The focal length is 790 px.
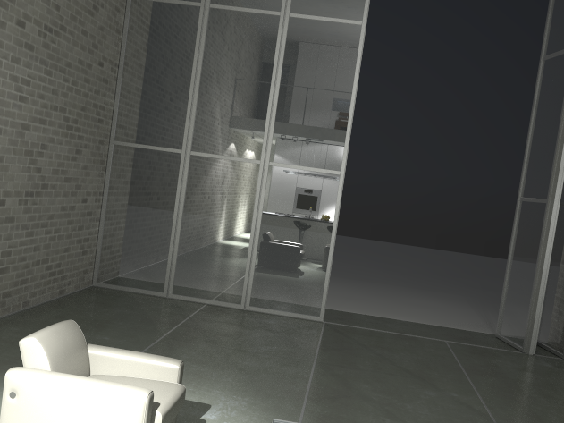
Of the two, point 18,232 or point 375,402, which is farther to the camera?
point 18,232

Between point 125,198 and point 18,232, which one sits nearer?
point 18,232

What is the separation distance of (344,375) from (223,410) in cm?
204

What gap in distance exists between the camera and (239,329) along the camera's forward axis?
9.30 meters

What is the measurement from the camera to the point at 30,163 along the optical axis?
835 cm

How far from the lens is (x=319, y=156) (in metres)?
10.6

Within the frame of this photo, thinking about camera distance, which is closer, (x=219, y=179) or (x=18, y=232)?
(x=18, y=232)

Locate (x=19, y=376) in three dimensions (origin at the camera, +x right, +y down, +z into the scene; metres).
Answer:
(-1.46, 0.92, 4.34)

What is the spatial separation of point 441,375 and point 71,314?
4.10 m

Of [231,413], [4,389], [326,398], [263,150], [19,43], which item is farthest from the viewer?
[263,150]

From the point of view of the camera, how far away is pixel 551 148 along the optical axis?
34.6ft

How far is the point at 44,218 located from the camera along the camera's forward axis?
8.91m

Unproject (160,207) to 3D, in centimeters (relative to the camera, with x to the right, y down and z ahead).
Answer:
(-167, -6, 1083)

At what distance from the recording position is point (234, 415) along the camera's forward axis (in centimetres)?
591

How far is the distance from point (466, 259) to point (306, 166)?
18.5 m

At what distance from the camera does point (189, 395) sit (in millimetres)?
6257

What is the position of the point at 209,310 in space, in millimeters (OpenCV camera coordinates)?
(-947, 1297, 10297)

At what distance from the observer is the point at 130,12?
35.4 feet

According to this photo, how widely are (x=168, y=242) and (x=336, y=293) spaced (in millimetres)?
4017

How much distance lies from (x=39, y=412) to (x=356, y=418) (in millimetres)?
2816

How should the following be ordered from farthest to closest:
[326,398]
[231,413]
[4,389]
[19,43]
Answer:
[19,43] → [326,398] → [231,413] → [4,389]

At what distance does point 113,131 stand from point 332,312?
4.08m

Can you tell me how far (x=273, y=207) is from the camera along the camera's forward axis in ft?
35.0
